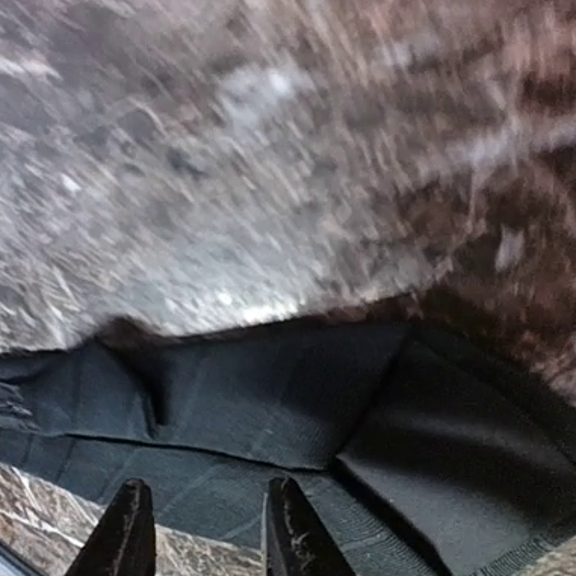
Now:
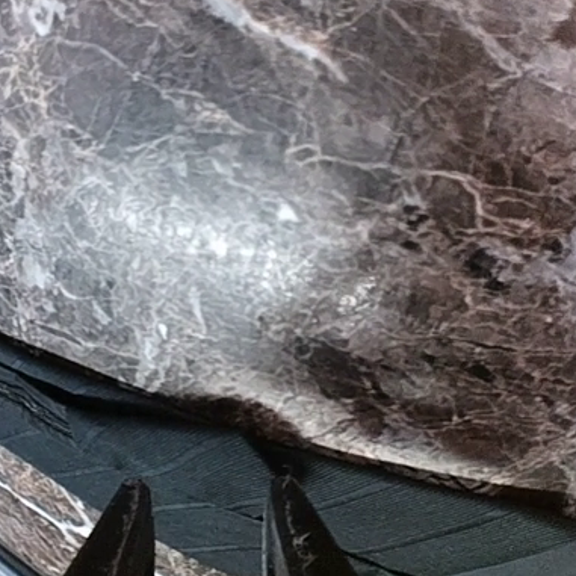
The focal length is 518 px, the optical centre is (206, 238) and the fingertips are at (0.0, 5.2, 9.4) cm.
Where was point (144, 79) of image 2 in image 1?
out of view
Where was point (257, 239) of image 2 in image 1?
[67, 212]
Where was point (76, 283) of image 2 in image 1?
[9, 299]
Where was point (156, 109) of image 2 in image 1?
out of view
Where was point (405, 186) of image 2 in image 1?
[113, 129]
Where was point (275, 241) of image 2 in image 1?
[75, 208]
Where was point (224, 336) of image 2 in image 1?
[85, 301]
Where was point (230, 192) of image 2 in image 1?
[43, 185]
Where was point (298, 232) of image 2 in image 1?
[82, 195]
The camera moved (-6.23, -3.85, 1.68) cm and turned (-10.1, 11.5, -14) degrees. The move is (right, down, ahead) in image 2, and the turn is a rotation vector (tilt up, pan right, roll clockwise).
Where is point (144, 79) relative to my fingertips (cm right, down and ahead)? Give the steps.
Match in image 1: out of view, so can't triangulate
Depth by eye ≈ 9.5 cm
Right of the camera = (x − centre x) × depth / focal length = (144 − 206) × 9.5 / 518 = -1.1 cm
Down from the camera = (y − centre y) × depth / focal length = (79 − 238) × 9.5 / 518 = -2.9 cm
Offset = (right, down, depth) − fingertips = (-1.1, -2.9, 9.5) − (0.0, 5.2, 9.4) = (-1.1, -8.1, 0.1) cm
Between the fingers? no
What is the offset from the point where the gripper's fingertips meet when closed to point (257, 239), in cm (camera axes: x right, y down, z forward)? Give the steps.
Match in image 1: (67, 212)
Lens distortion: small
Without the rotation = (67, 212) rotated by (10.1, -11.5, 14) degrees = (-34, 63)
Shift in x = -34 − 257 = -291 px
Pixels from centre = -34 − 206 = -240 px
Depth = (focal length × move right − pixels from centre × move ahead) / shift = (518 × (-6.23) − (-240) × 1.68) / (-291) = (-3227.14 − (-403.2)) / (-291) = -2823.94 / (-291) = 9.7 cm
Right of the camera = (x − centre x) × depth / focal length = (257 − 206) × 9.7 / 518 = 1.0 cm
Down from the camera = (y − centre y) × depth / focal length = (239 − 238) × 9.7 / 518 = 0.0 cm
Offset = (right, down, depth) − fingertips = (1.0, 0.0, 9.7) − (0.0, 5.2, 9.4) = (1.0, -5.2, 0.3) cm
Between the fingers? no
